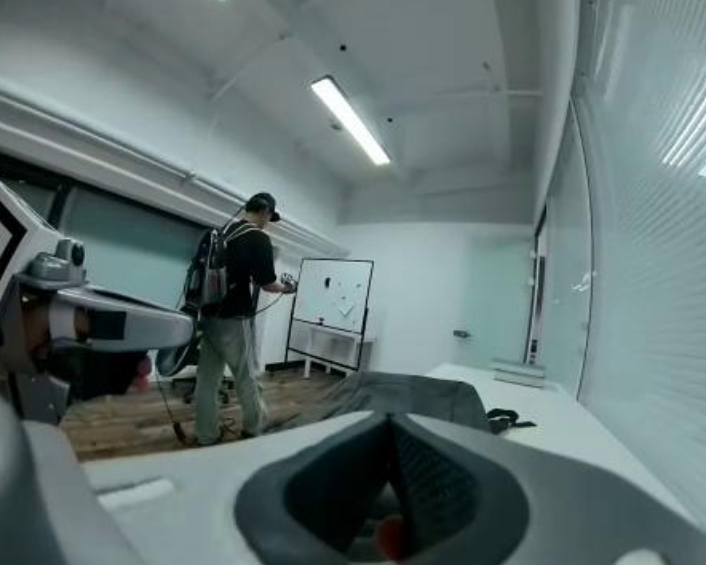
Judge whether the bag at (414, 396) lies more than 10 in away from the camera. yes
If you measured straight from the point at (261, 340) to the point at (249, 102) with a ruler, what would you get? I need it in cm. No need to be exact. 335
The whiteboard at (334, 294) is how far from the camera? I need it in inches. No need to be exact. 128
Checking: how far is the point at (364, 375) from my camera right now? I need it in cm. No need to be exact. 58
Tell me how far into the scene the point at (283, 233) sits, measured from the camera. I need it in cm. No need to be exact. 343
